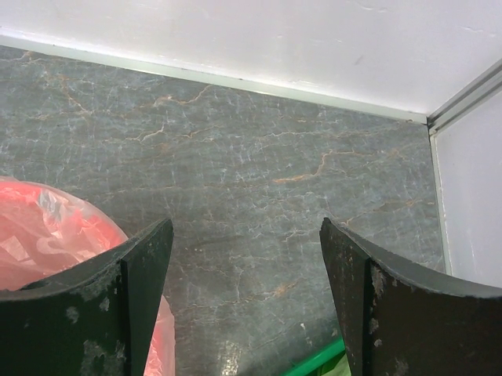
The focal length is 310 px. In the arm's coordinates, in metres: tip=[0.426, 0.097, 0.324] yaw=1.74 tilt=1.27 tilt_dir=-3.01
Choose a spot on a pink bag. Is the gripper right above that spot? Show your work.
Pink bag: pixel (52, 230)
Spot straight below the gripper: (215, 283)
Gap right in the picture ≈ -0.133 m
Gap up in the picture ≈ 0.020 m
Picture right, in the arm's axes = (cos(yaw), sin(yaw)) = (cos(1.74), sin(1.74)) = (-0.168, 0.986)
Picture up, in the arm's axes = (-sin(yaw), cos(yaw)) = (-0.986, -0.168)
Move = gap right × picture right + gap up × picture up = -0.133 × (-0.168, 0.986) + 0.020 × (-0.986, -0.168) = (0.003, -0.134) m
New position = tip + move = (0.426, 0.097) + (0.003, -0.134) = (0.429, -0.037) m
Length of the move = √(0.003² + (-0.134)²) = 0.134 m
Lined up (within 0.02 m)? 0.134 ≥ 0.02, so no
